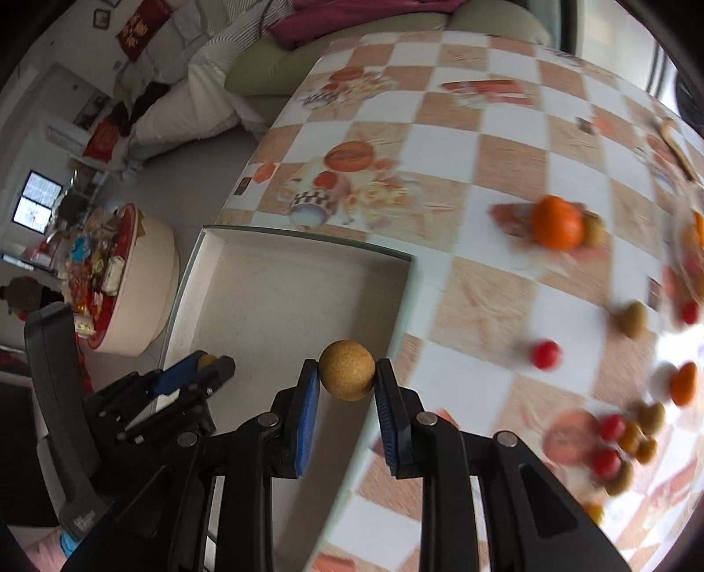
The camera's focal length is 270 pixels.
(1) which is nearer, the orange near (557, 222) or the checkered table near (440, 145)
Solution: The orange, it seems.
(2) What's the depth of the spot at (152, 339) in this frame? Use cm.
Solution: 107.5cm, roughly.
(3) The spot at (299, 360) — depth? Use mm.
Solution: I'd say 200mm.
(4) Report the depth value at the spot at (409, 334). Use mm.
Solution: It's 179mm away.
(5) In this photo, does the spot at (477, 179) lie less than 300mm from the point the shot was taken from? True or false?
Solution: True
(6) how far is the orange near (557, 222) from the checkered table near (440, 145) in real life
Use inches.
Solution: Best guess: 4.9in.
